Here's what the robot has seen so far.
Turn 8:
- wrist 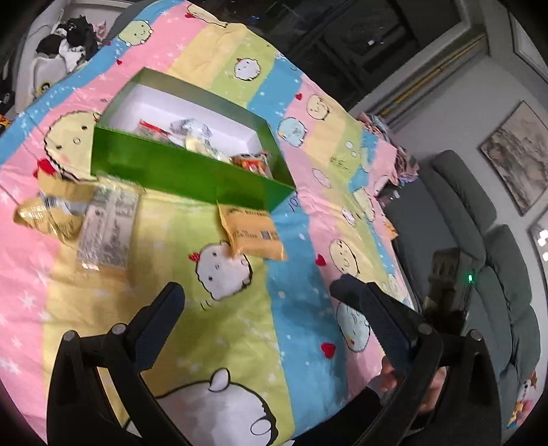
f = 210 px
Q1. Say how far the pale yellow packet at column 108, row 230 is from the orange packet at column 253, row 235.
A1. roughly 162 millimetres

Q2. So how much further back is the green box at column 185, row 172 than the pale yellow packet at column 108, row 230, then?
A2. Around 67 millimetres deeper.

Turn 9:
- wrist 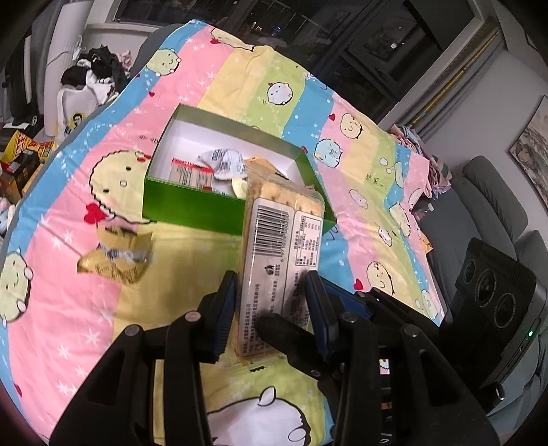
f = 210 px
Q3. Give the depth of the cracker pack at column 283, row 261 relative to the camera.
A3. Looks like 114 millimetres.

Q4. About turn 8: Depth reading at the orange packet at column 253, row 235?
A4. About 248 millimetres.

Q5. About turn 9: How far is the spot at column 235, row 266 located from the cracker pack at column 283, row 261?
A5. Best guess: 161 millimetres.

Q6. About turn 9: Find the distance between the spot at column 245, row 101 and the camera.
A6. Looks like 477 millimetres.

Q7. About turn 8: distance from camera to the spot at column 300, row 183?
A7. Roughly 487 millimetres from the viewpoint.

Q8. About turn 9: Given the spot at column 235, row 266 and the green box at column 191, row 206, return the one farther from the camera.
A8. I think the spot at column 235, row 266.

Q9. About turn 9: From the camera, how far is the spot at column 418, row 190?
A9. The camera is 787 millimetres from the spot at column 418, row 190.

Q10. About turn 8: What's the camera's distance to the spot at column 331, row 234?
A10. Approximately 444 millimetres.

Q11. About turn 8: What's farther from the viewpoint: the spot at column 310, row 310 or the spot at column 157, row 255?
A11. The spot at column 310, row 310 is the more distant one.

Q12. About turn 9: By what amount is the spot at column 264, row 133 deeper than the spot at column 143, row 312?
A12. Depth difference is 210 millimetres.

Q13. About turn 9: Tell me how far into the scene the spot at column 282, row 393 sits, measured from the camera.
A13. The camera is 177 millimetres from the spot at column 282, row 393.

